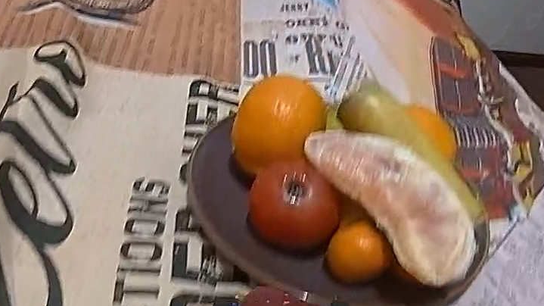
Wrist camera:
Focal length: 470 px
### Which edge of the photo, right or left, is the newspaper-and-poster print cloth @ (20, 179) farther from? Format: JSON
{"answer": "right"}

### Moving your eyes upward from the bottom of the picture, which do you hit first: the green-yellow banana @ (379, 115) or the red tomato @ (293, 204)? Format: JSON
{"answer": "the red tomato"}

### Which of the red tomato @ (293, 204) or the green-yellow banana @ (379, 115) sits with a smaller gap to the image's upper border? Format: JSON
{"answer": "the green-yellow banana"}

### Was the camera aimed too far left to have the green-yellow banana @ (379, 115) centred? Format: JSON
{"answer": "yes"}

